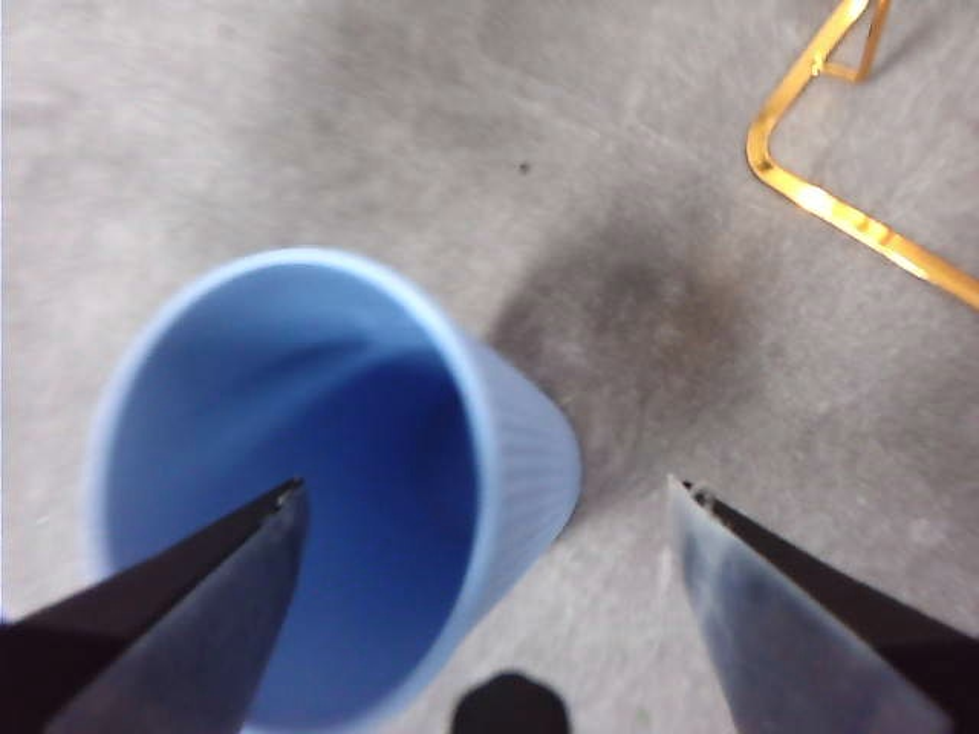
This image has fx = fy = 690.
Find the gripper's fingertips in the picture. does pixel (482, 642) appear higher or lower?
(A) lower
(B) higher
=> A
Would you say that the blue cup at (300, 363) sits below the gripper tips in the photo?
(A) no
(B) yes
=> A
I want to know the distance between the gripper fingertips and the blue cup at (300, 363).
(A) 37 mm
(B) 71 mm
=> B
